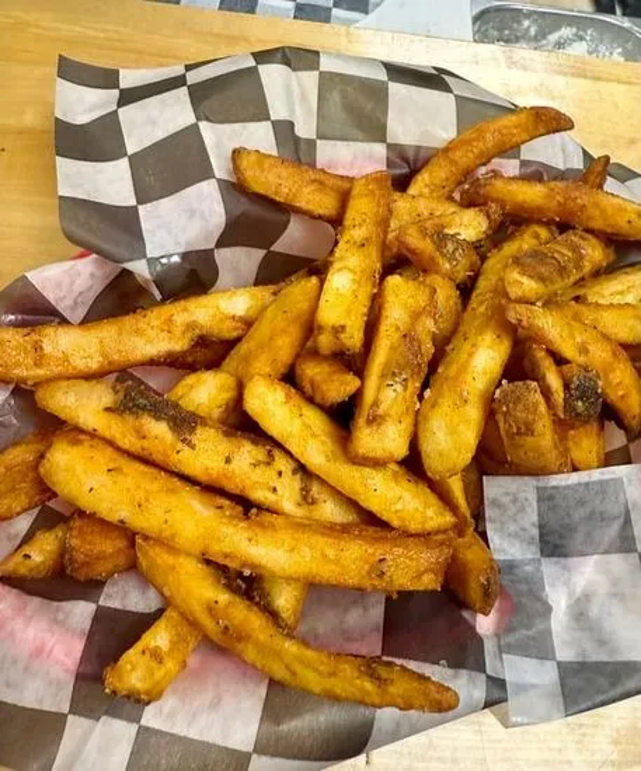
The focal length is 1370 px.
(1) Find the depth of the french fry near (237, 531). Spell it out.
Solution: Three hundred fifty-seven millimetres.
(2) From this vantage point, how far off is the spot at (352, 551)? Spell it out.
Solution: Three hundred fifty-nine millimetres.
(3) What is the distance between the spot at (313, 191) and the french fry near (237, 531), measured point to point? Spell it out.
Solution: One hundred twenty-four millimetres.
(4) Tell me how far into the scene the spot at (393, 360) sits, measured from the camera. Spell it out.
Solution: Three hundred seventy-four millimetres.
